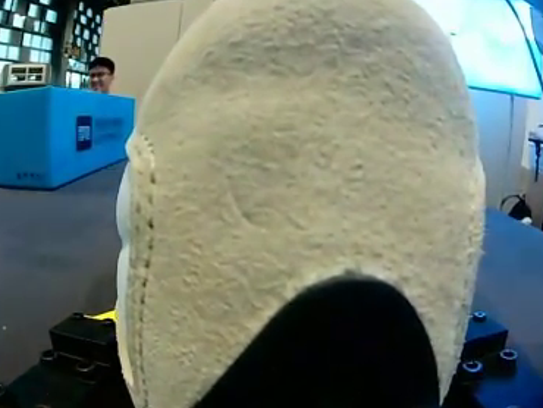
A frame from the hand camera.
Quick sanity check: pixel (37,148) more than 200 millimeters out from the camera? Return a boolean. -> True
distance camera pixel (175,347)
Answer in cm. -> Roughly 5.0 centimeters.
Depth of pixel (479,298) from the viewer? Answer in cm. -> It's roughly 16.6 centimeters from the lens.
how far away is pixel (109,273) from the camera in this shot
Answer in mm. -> Maybe 182 millimeters.
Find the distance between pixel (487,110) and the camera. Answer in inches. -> It's 79.4 inches away.
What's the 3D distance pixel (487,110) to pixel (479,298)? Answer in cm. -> roughly 260.5 centimeters
